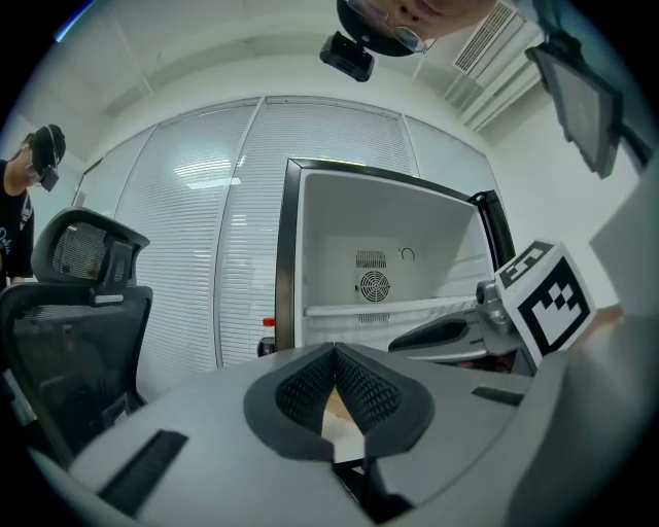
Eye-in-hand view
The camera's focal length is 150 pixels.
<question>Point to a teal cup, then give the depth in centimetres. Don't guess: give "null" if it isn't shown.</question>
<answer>null</answer>
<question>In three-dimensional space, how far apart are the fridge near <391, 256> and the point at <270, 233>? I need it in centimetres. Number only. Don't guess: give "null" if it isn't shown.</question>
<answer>52.8</answer>
